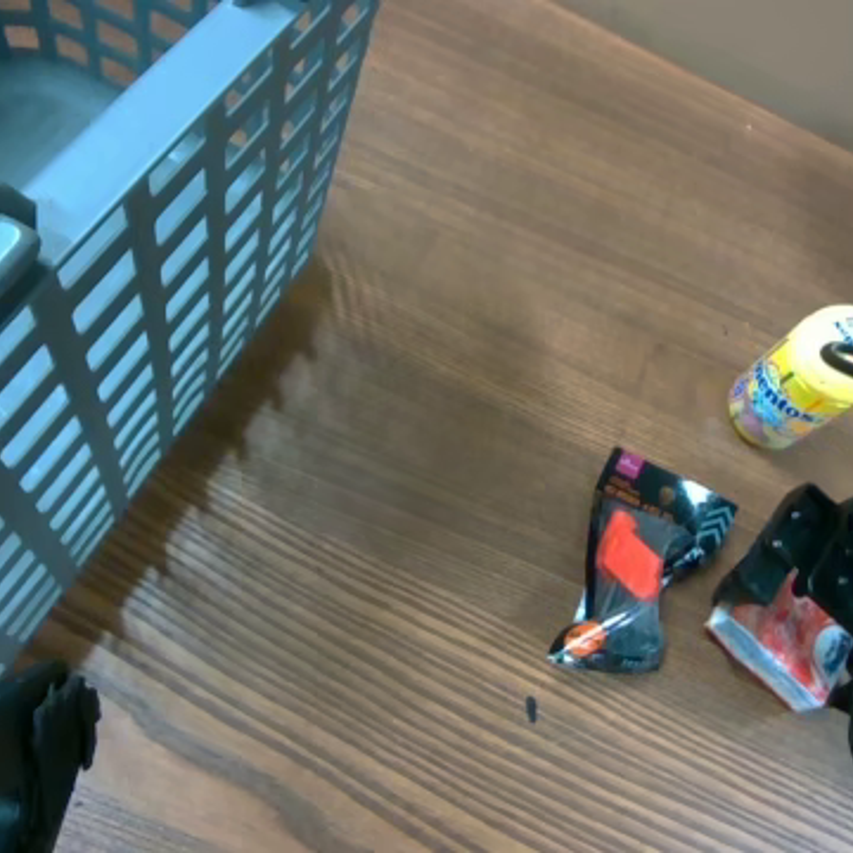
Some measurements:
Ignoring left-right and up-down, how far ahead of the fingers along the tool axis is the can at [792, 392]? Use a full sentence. The forward distance from the fingertips along the gripper's pointing direction to the can at [792, 392] is 0.343 meters.
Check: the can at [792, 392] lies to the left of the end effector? no
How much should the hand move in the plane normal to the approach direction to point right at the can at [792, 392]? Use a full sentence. In the tool frame, pointing the fingers straight at the can at [792, 392] calls for a shift of 0.189 meters to the right and 0.107 meters down.
